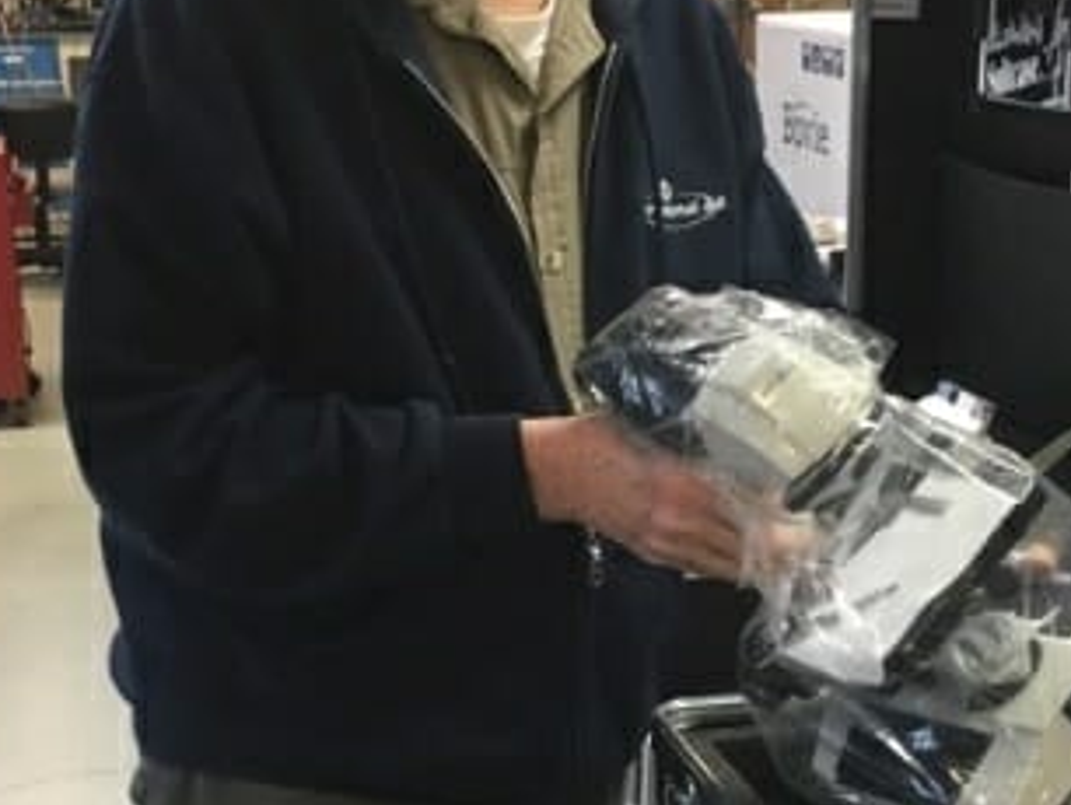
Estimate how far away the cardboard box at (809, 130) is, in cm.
274.5
